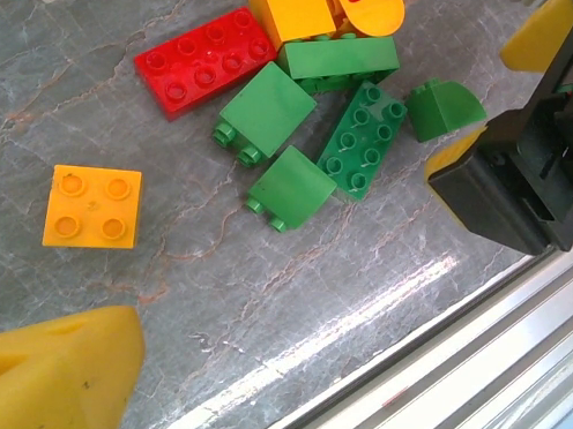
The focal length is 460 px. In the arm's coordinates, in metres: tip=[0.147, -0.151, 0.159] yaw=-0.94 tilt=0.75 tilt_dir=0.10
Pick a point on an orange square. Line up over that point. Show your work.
Orange square: at (91, 208)
Going straight down, the gripper lands at: (235, 277)
Error right in the picture ≈ -0.062 m
Error up in the picture ≈ 0.032 m
Picture right, in the arm's axes = (cos(yaw), sin(yaw)) = (cos(-0.94), sin(-0.94)) = (0.590, -0.808)
Picture up, in the arm's axes = (-sin(yaw), cos(yaw)) = (0.808, 0.590)
Move = error right × picture right + error up × picture up = -0.062 × (0.590, -0.808) + 0.032 × (0.808, 0.590) = (-0.011, 0.069) m
Target = tip + move = (0.147, -0.151) + (-0.011, 0.069) = (0.136, -0.082) m
Length of the move = √((-0.011)² + 0.069²) = 0.070 m
Lined up before the move (within 0.02 m)? 0.070 ≥ 0.02, so no
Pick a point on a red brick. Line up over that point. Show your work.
Red brick: at (206, 59)
Going straight down, the gripper lands at: (235, 277)
Error right in the picture ≈ -0.020 m
Error up in the picture ≈ 0.108 m
Picture right, in the arm's axes = (cos(yaw), sin(yaw)) = (cos(-0.94), sin(-0.94)) = (0.590, -0.808)
Picture up, in the arm's axes = (-sin(yaw), cos(yaw)) = (0.808, 0.590)
Move = error right × picture right + error up × picture up = -0.020 × (0.590, -0.808) + 0.108 × (0.808, 0.590) = (0.075, 0.080) m
Target = tip + move = (0.147, -0.151) + (0.075, 0.080) = (0.222, -0.071) m
Length of the move = √(0.075² + 0.080²) = 0.110 m
Lined up before the move (within 0.02 m)? 0.110 ≥ 0.02, so no
